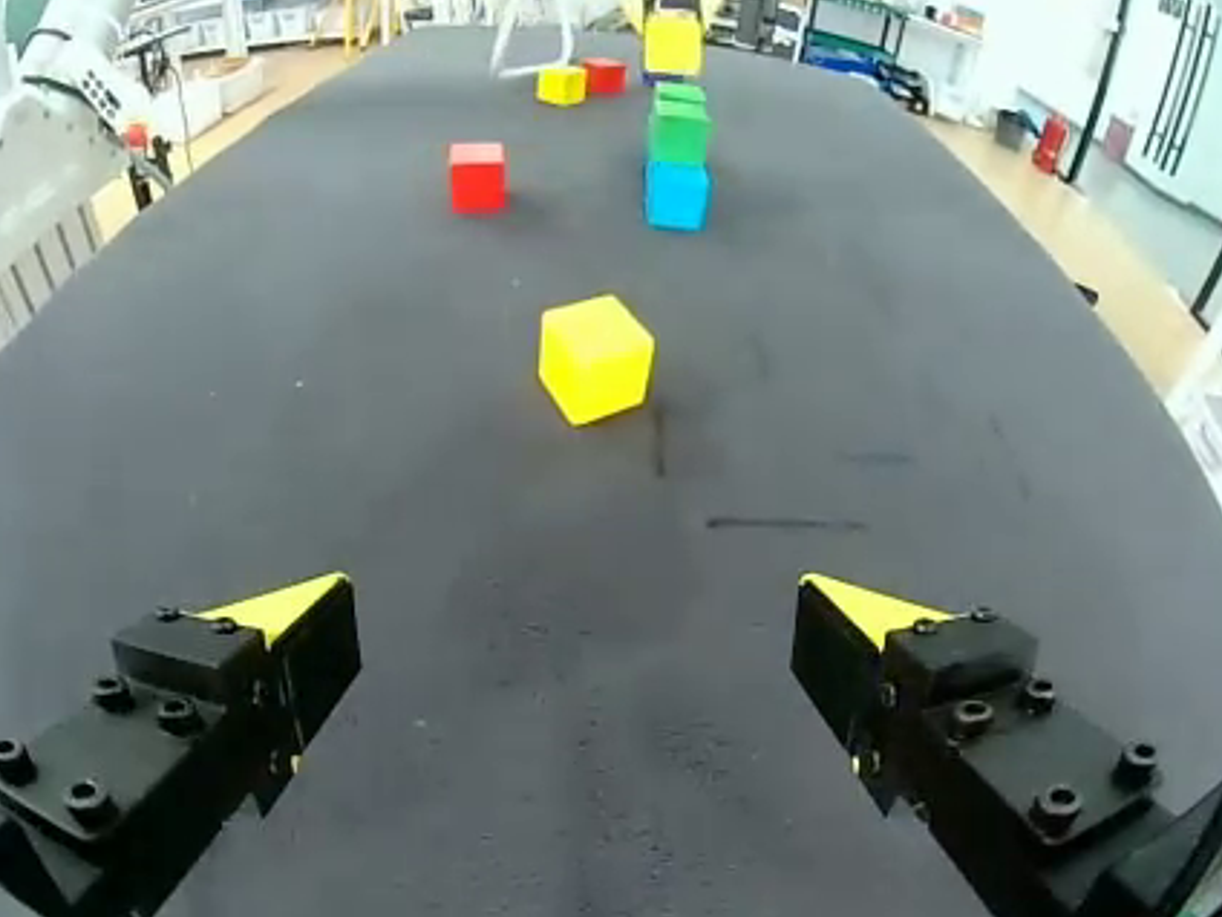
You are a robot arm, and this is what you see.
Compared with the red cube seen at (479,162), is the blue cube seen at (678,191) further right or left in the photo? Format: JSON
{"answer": "right"}
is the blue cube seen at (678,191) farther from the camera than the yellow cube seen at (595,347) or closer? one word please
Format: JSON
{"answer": "farther"}
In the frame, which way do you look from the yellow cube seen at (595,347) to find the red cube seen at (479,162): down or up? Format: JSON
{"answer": "up"}
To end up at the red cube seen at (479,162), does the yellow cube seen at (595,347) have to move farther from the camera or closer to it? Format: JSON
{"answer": "farther"}
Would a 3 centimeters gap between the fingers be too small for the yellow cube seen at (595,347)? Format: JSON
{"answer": true}
